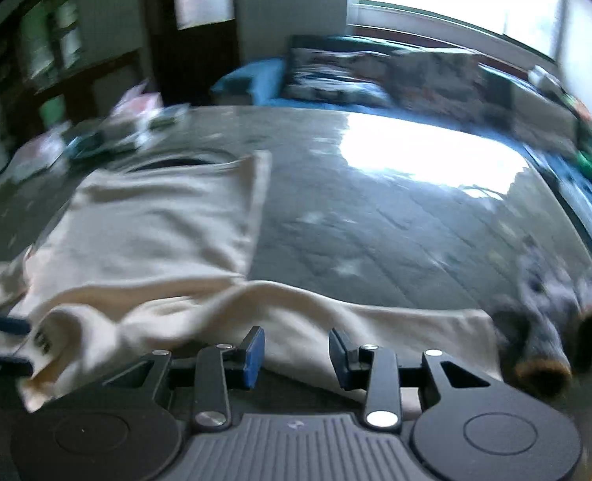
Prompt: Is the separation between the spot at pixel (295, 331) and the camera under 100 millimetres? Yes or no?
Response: No

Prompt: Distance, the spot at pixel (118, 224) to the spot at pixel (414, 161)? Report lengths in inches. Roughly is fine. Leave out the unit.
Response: 16

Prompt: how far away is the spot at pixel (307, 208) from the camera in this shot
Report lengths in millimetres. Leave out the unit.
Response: 305

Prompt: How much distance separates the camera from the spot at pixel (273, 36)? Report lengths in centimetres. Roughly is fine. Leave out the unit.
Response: 171

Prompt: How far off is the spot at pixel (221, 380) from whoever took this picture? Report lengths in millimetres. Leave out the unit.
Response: 69

